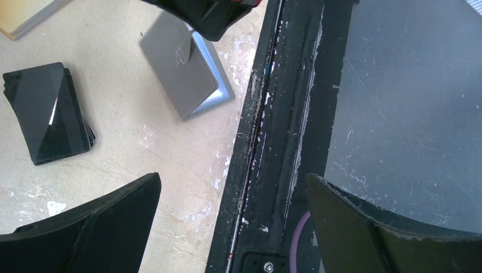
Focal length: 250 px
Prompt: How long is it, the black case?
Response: 0.098 m

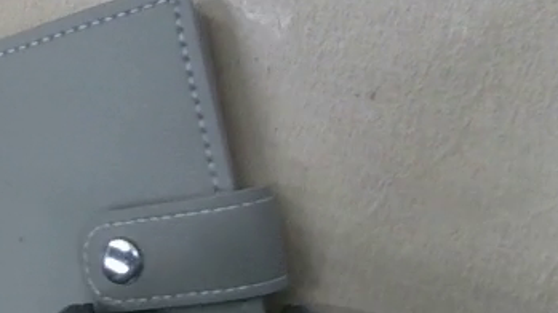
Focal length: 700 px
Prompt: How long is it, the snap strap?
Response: 0.043 m

